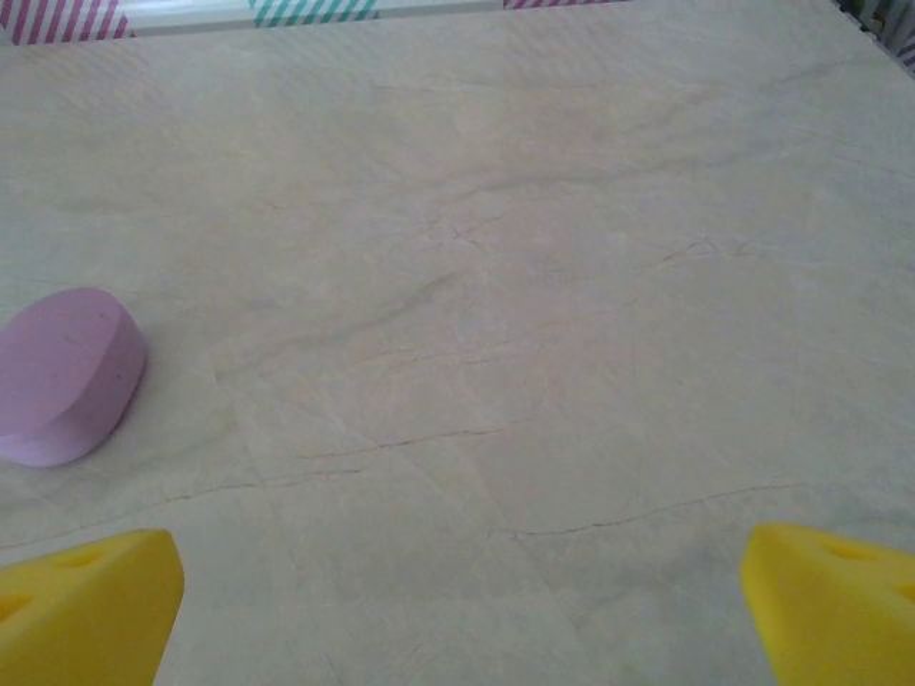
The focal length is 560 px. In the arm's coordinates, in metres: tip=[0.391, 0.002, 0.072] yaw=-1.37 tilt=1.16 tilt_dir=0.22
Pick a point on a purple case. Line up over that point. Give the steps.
Purple case: at (75, 349)
Spot straight below the gripper: (470, 643)
Offset right in the picture ~ -0.121 m
Offset up in the picture ~ 0.078 m
Picture right, in the arm's axes = (cos(yaw), sin(yaw)) = (cos(-1.37), sin(-1.37)) = (0.199, -0.980)
Picture up, in the arm's axes = (-sin(yaw), cos(yaw)) = (0.980, 0.199)
Move = offset right * picture right + offset up * picture up = -0.121 * (0.199, -0.980) + 0.078 * (0.980, 0.199) = (0.052, 0.134) m
Target = tip + move = (0.391, 0.002) + (0.052, 0.134) = (0.443, 0.136) m
Distance to move = sqrt(0.052**2 + 0.134**2) = 0.144 m
Lined up to begin with (within 0.02 m)? 0.144 >= 0.02, so no
